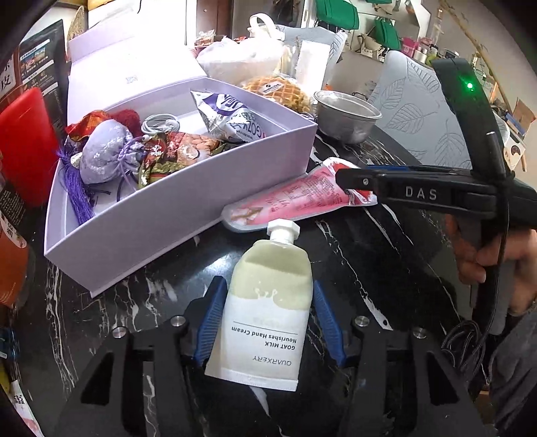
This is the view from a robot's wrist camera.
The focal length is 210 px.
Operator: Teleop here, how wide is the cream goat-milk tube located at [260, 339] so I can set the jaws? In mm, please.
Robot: 48 millimeters
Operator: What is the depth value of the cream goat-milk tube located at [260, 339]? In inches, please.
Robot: 3.9 inches
